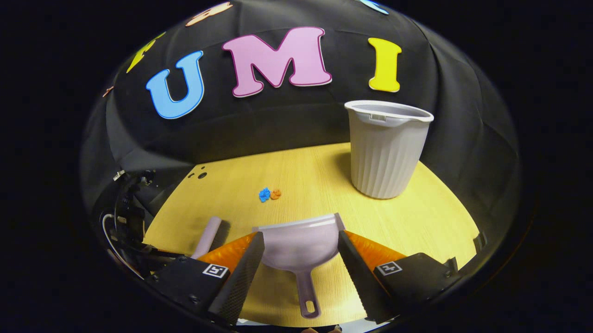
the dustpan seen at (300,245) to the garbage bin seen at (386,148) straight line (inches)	11.3
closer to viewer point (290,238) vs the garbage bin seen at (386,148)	garbage bin seen at (386,148)
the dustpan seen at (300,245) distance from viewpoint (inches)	11.3
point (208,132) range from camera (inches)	20.7
